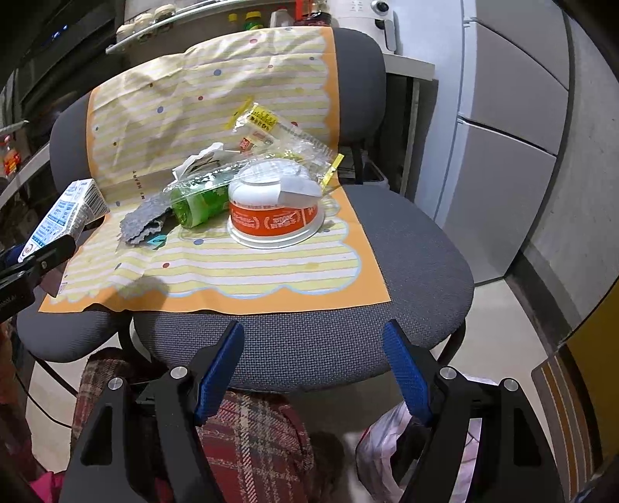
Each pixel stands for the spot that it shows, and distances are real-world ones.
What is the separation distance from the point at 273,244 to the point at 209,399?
244 mm

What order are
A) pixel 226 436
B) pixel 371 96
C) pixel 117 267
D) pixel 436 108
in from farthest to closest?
pixel 436 108 → pixel 371 96 → pixel 117 267 → pixel 226 436

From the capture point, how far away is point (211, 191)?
0.317m

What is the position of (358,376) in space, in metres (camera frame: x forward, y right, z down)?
(0.195, 0.042, 0.101)

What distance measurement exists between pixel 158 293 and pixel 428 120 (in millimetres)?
728

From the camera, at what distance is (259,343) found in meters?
0.202

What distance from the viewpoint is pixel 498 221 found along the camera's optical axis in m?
0.582

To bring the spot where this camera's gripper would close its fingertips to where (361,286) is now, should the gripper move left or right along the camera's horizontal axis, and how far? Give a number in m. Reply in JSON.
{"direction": "right", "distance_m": 0.051}

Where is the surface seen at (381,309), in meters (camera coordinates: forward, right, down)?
(0.222, 0.067, 0.044)

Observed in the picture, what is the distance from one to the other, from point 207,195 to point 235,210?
0.210ft

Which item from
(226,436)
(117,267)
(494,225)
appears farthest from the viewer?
(494,225)

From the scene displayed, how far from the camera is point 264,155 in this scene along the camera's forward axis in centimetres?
31.9

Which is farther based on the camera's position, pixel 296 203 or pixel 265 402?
pixel 296 203

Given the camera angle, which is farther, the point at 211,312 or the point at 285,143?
the point at 285,143

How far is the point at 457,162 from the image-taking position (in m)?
0.462

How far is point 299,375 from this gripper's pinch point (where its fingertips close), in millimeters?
86

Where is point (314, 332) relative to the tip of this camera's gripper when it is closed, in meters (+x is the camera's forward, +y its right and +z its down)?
(0.079, 0.001, 0.025)

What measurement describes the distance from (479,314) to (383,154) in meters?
0.685

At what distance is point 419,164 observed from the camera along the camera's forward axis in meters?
0.632

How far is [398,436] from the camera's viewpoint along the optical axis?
26.9 centimetres

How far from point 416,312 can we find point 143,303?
294 millimetres

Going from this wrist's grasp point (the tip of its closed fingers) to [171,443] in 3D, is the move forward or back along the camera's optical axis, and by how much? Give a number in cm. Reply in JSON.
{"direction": "back", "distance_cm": 8.8}

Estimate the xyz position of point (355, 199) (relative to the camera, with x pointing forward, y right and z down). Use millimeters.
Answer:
(392, 74, -110)

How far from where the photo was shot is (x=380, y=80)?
0.354 meters

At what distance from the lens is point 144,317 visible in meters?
0.209

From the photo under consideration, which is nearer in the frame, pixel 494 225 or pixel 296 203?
pixel 296 203

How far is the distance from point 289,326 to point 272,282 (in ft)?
0.193
